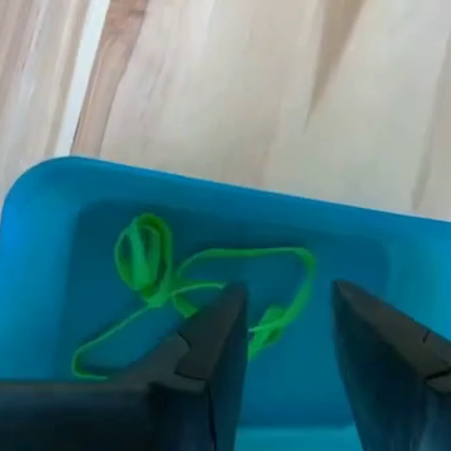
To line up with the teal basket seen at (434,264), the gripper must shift right.
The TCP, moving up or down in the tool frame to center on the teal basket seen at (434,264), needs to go 30 mm down.
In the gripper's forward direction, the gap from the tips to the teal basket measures 87 mm.
